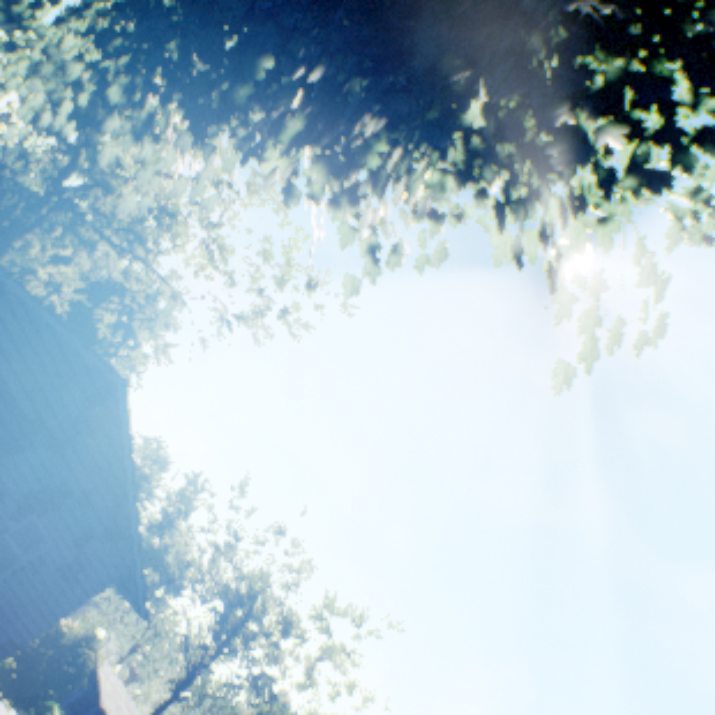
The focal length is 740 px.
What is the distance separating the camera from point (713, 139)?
15.8ft

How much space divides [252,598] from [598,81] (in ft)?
149

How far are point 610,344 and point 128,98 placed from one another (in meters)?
8.04

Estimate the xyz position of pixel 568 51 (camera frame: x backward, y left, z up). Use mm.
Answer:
(-3905, -960, 1443)

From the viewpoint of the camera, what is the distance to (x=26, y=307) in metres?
14.7

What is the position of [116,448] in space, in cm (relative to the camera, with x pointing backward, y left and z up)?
(-1697, 588, -223)

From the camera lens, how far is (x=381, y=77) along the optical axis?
13.1ft

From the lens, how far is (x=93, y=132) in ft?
111

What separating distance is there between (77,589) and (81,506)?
2318 mm

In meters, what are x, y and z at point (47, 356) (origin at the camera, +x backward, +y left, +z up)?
(-15.25, 6.82, 0.00)

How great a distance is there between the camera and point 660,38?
12.7ft

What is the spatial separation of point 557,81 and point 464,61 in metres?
0.48

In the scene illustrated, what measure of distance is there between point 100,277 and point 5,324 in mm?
43683

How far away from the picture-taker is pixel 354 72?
15.8 ft

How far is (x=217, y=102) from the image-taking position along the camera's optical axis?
30.7 feet

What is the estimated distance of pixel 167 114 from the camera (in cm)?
963

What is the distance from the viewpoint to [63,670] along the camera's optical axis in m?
31.2
